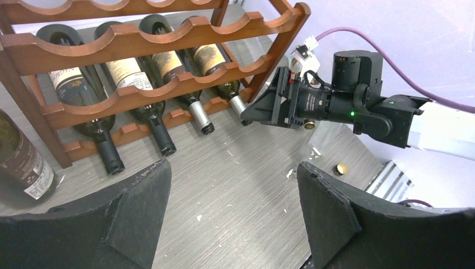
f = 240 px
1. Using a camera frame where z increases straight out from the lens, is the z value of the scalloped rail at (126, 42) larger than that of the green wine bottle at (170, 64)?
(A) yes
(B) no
(B)
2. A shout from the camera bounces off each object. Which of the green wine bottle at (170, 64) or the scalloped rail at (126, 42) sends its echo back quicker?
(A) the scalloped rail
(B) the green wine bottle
(A)
